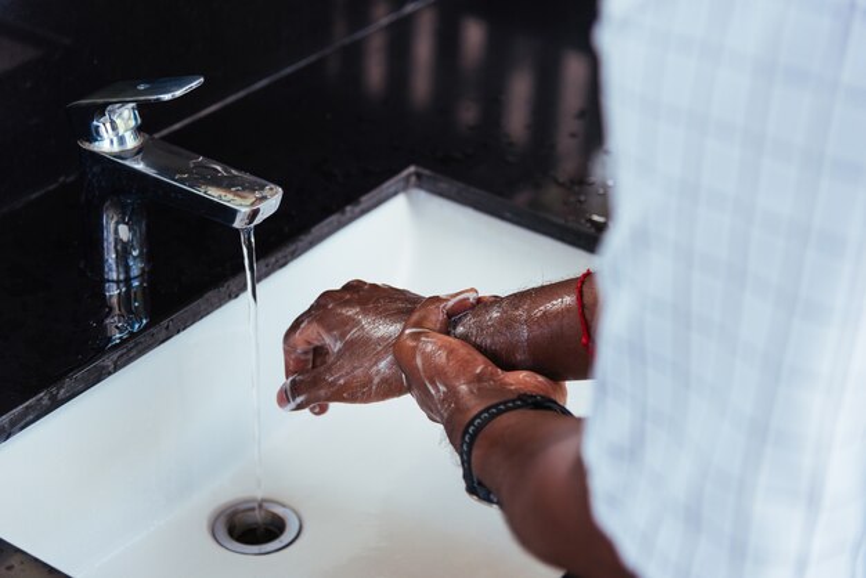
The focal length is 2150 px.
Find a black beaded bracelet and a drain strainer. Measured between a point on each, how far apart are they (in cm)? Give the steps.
Black beaded bracelet: at (483, 423), depth ≈ 125.1 cm
Drain strainer: at (256, 527), depth ≈ 156.9 cm
Difference across the image ≈ 18.5 cm
Depth difference = 156.9 − 125.1 = 31.8 cm
Total distance = √(difference across the image² + depth difference²) = √(18.5² + 31.8²) = 36.8 cm
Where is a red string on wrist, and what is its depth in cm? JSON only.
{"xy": [583, 315], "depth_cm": 145.3}
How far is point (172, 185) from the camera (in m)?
1.451
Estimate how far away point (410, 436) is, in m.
1.661
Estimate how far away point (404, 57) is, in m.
1.886
